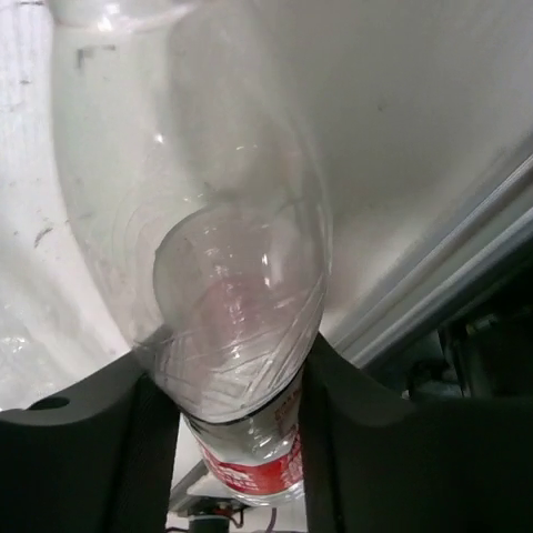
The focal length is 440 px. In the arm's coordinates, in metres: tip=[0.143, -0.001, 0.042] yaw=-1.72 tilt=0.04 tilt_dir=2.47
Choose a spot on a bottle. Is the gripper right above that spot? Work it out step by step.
Bottle: at (191, 180)
Spot straight below the gripper: (244, 321)
Gap right in the picture ≈ -0.019 m
Gap up in the picture ≈ 0.031 m
Picture right, in the arm's axes = (cos(yaw), sin(yaw)) = (cos(-1.72), sin(-1.72)) = (-0.149, -0.989)
Picture up, in the arm's axes = (-sin(yaw), cos(yaw)) = (0.989, -0.149)
Move = gap right × picture right + gap up × picture up = -0.019 × (-0.149, -0.989) + 0.031 × (0.989, -0.149) = (0.033, 0.014) m
New position = tip + move = (0.143, -0.001) + (0.033, 0.014) = (0.176, 0.013) m
Distance to move = √(0.033² + 0.014²) = 0.036 m
Lined up (within 0.02 m)? 0.036 ≥ 0.02, so no
